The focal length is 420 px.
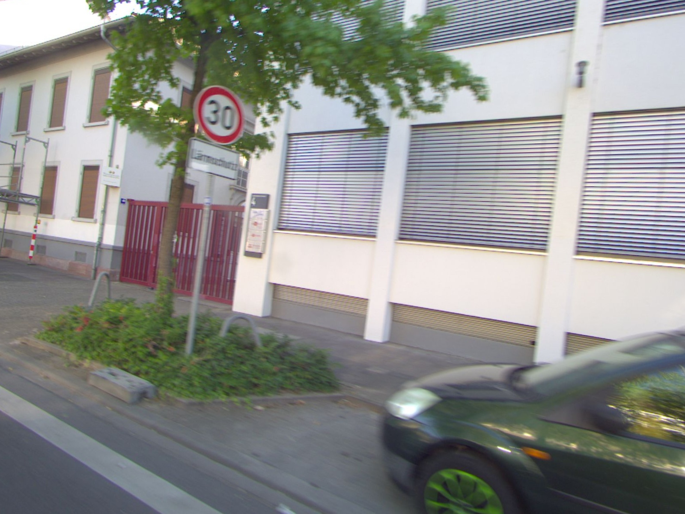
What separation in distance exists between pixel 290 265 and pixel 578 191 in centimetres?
598

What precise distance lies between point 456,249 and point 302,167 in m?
4.17

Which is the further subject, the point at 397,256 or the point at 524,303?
the point at 397,256

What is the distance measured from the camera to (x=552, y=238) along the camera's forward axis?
7.18 meters

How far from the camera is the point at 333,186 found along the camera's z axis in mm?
9547

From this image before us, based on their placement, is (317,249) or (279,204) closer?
(317,249)

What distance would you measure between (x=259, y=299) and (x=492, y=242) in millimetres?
5446

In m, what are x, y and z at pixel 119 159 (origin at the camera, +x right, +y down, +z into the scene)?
(-7.27, -3.03, 13.67)

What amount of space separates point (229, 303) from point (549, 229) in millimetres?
7725

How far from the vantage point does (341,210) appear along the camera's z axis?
371 inches

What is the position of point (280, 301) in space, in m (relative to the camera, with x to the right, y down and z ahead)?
(-1.52, 1.05, 10.25)

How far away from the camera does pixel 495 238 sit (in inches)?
316

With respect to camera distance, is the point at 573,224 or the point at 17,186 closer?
the point at 573,224

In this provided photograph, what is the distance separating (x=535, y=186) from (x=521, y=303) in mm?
1990

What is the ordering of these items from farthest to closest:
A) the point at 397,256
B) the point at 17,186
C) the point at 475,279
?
the point at 17,186 > the point at 397,256 > the point at 475,279

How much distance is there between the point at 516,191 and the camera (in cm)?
771

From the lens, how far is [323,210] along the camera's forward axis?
9.67 m

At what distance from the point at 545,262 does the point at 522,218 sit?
0.84 meters

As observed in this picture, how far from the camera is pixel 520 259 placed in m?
7.47

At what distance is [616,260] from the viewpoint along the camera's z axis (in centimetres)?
669

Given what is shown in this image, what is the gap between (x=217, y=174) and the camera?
182 inches

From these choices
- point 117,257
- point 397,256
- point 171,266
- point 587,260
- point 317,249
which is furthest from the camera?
point 117,257

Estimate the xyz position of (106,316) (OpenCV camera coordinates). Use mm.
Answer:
(-3033, 736, 5332)
